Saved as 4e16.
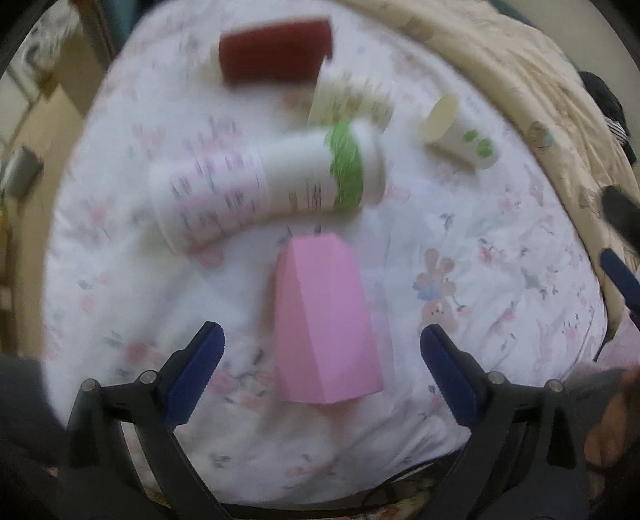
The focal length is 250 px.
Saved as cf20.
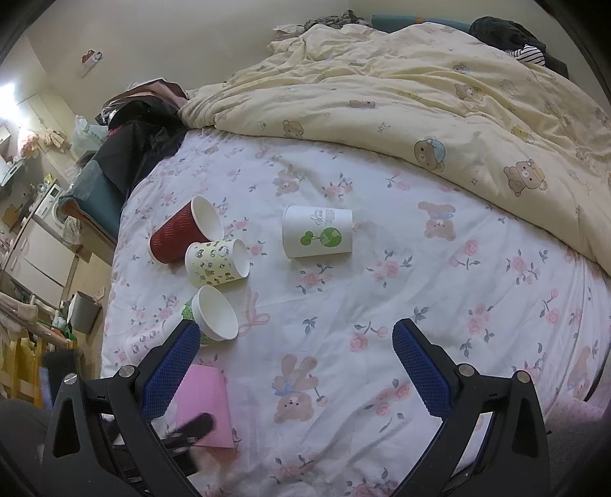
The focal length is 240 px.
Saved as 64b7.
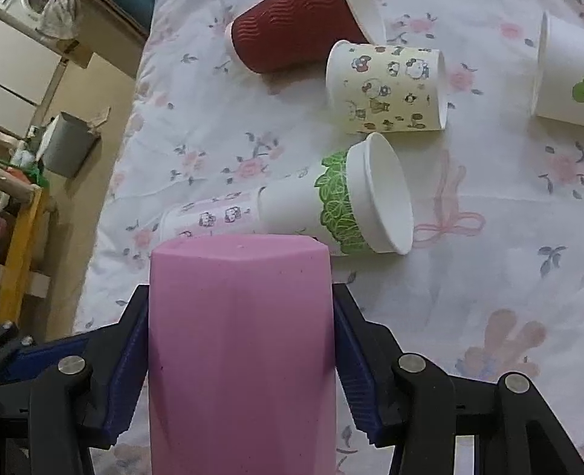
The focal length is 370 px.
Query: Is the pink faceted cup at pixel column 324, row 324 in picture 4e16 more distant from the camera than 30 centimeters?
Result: No.
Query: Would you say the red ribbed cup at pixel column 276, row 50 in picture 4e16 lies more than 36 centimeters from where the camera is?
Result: No.
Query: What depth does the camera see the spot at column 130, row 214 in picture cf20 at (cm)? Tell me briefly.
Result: It's roughly 52.7 centimeters from the lens.
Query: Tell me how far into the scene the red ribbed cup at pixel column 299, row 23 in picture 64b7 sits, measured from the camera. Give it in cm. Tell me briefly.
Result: Somewhere near 25.3 centimeters.
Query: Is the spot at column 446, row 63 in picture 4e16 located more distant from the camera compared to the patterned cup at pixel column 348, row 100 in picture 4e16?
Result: Yes.
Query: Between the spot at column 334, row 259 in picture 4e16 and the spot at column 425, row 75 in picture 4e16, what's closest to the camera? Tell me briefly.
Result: The spot at column 334, row 259 in picture 4e16, I think.
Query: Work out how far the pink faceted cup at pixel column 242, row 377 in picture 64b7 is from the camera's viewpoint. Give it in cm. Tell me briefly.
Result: Estimated at 8.6 centimeters.
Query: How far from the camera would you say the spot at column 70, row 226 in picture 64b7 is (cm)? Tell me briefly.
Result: Depth: 136.0 centimeters.
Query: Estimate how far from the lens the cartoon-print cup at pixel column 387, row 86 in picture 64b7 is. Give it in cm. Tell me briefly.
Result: It's about 20.8 centimeters away.
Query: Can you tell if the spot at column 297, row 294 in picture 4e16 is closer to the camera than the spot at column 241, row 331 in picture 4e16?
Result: Yes.
